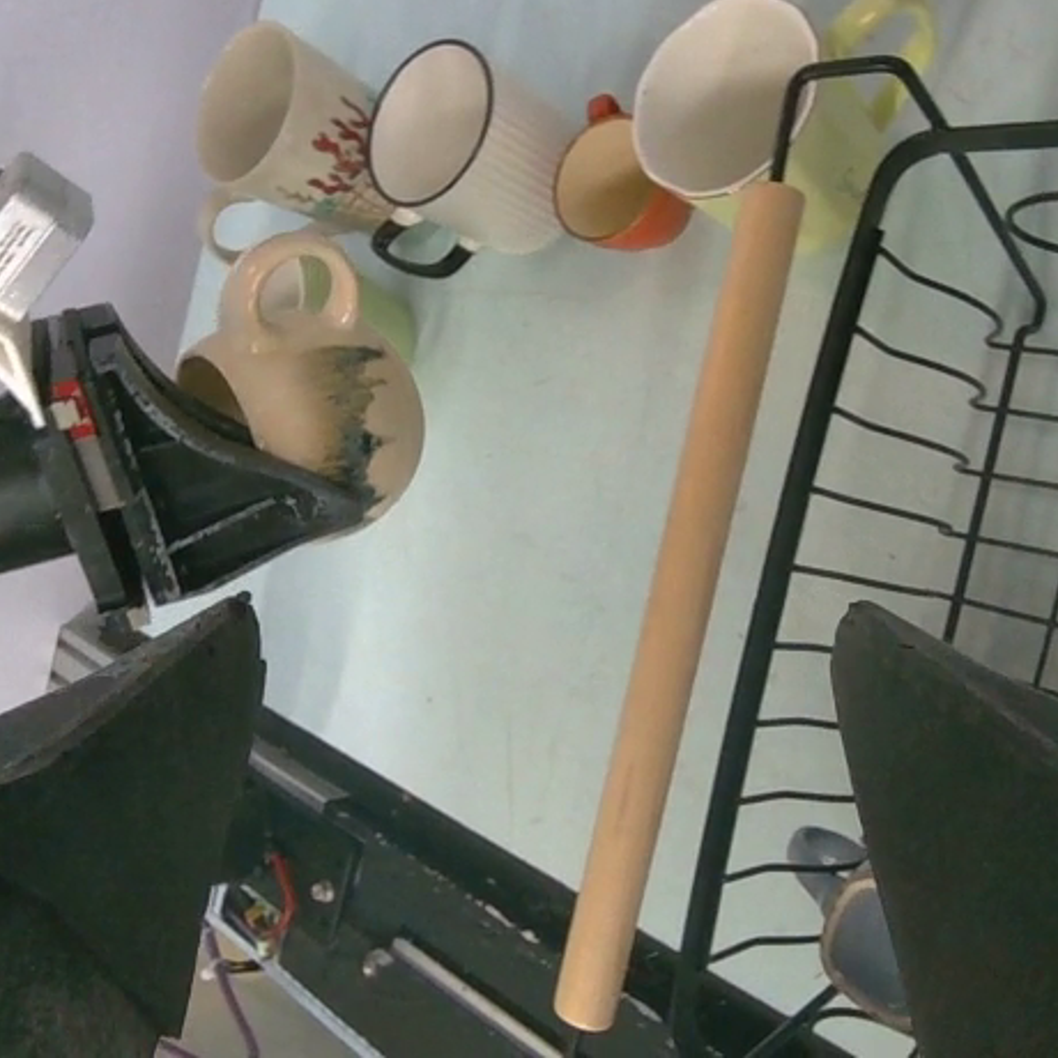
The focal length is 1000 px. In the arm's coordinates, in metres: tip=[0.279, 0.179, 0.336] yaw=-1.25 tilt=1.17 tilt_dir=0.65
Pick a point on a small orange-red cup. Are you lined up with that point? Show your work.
Small orange-red cup: pixel (617, 208)
Where the gripper would land, going straight down: (1026, 648)
Gap right in the image: about -0.172 m
Gap up in the image: about 0.228 m
Image right, in the arm's axes = (cos(yaw), sin(yaw)) = (cos(-1.25), sin(-1.25)) = (0.315, -0.949)
Image up, in the arm's axes = (-sin(yaw), cos(yaw)) = (0.949, 0.315)
Move = gap right * image right + gap up * image up = -0.172 * (0.315, -0.949) + 0.228 * (0.949, 0.315) = (0.162, 0.235) m
Goal = tip + move = (0.279, 0.179) + (0.162, 0.235) = (0.441, 0.414) m
Distance to move = sqrt(0.162^2 + 0.235^2) = 0.285 m
Lined up (within 0.02 m)? 0.285 >= 0.02, so no
